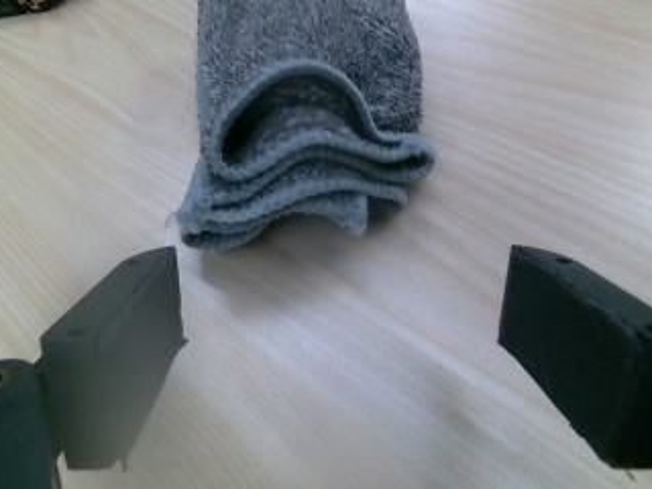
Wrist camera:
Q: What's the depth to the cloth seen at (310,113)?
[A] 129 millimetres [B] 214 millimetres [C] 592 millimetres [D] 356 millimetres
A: A
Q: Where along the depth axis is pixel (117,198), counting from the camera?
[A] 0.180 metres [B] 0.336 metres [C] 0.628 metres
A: A
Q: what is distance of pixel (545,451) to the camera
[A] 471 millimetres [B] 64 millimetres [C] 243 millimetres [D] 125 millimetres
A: D
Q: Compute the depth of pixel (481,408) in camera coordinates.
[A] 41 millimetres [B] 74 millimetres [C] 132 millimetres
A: C
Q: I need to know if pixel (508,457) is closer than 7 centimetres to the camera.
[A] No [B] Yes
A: A
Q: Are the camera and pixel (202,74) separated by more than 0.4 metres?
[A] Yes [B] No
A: B
